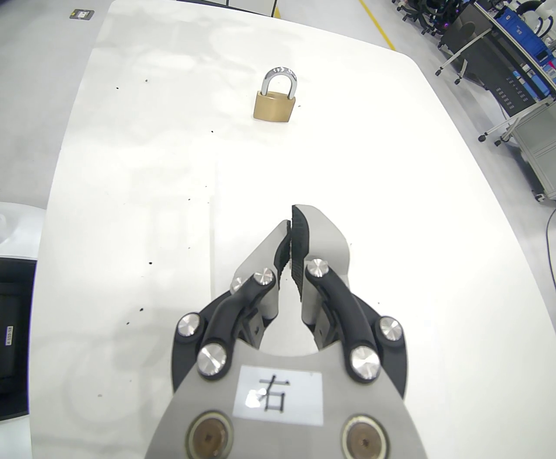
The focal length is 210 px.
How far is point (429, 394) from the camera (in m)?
0.178
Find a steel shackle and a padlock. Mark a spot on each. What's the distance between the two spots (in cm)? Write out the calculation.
Steel shackle: at (280, 71), depth: about 20.7 cm
Padlock: at (273, 105), depth: about 23.9 cm
Gap across the image: about 2.2 cm
Depth gap = 23.9 - 20.7 = 3.2 cm
Total distance = sqrt(gap across the image^2 + depth gap^2) = sqrt(2.2^2 + 3.2^2) = 3.9 cm
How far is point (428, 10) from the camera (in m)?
3.127
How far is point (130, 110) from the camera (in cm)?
21.3
